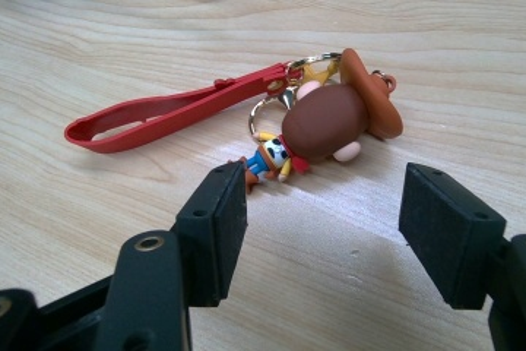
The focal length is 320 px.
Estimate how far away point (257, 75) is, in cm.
15.2
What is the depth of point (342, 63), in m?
0.13
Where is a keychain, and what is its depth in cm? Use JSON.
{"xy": [335, 111], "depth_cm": 12.6}
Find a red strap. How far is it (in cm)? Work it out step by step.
Position in the image: (178, 110)
Opposite edges: (75, 143), (286, 72)
Size in the image = sqrt((286 - 75)**2 + (143 - 72)**2) = 223 px
True size ~ 10.2 cm
Depth = focal length * true size / size in the image = 320 * 10.2 / 223 = 14.6 cm
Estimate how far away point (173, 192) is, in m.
0.14
